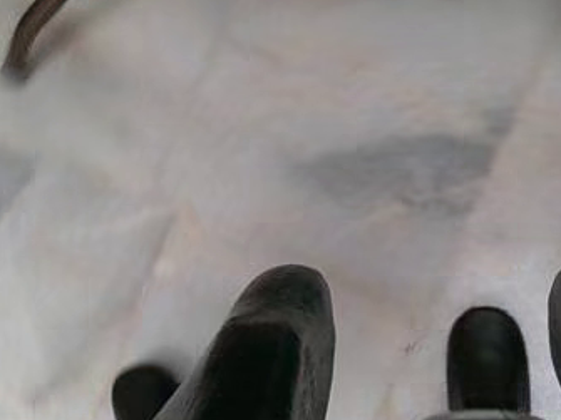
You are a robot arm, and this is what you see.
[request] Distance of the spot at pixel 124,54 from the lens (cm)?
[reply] About 78.9 cm
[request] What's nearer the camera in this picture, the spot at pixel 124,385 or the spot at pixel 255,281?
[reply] The spot at pixel 255,281
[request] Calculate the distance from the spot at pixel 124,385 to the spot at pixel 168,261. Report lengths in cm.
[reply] About 13.0 cm
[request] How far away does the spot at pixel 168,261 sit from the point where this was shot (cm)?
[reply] About 71.4 cm
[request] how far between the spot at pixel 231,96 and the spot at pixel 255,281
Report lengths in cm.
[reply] About 65.4 cm
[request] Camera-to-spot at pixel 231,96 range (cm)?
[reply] About 73.5 cm
